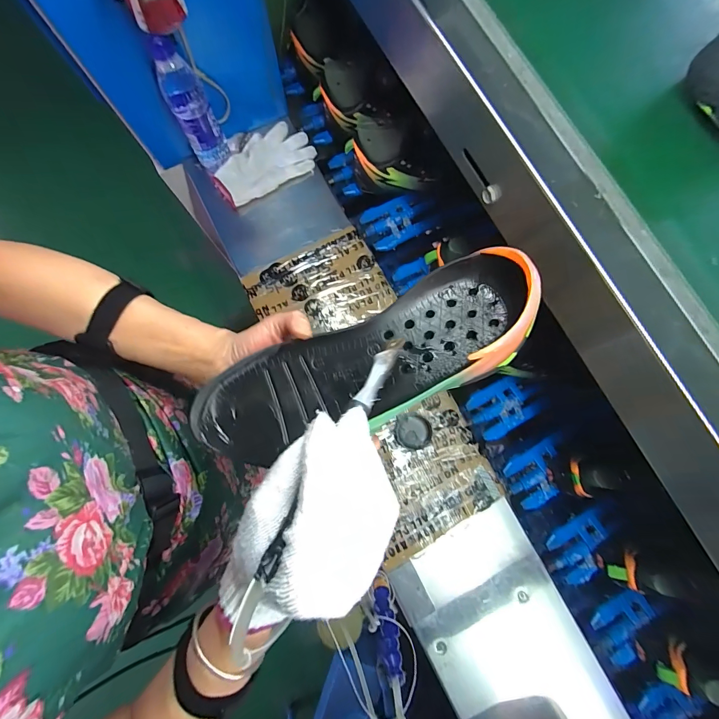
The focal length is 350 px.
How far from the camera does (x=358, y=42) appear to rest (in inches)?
27.32

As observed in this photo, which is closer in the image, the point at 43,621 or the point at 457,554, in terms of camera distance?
the point at 43,621

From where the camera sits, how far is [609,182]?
0.945 feet

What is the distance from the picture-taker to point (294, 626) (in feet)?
4.52

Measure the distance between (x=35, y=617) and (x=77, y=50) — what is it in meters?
0.70

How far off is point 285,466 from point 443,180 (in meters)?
0.64

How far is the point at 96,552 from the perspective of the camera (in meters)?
0.21

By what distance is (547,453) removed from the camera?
25.78 inches

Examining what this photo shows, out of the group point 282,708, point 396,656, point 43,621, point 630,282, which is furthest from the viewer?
point 282,708

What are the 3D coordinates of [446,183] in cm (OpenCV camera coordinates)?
(16.5, -33.2, 67.1)

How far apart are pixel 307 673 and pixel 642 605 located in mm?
1163

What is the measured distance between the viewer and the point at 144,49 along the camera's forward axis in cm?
51.5

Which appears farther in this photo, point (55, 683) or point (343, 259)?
point (343, 259)

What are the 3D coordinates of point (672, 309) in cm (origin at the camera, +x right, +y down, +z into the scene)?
(23.2, -3.7, 26.3)

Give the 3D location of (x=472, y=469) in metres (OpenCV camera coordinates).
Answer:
(0.194, 0.190, 0.611)

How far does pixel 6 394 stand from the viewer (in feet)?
0.63

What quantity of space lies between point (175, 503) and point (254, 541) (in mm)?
168

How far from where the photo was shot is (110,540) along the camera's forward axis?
223 millimetres

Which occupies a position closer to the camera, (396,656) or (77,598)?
(77,598)

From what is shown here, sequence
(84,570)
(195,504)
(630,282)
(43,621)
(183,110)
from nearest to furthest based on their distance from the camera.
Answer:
(43,621) → (84,570) → (630,282) → (195,504) → (183,110)

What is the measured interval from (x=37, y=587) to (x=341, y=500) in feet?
0.51

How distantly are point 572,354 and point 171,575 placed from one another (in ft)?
1.94

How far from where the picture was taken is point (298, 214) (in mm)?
700
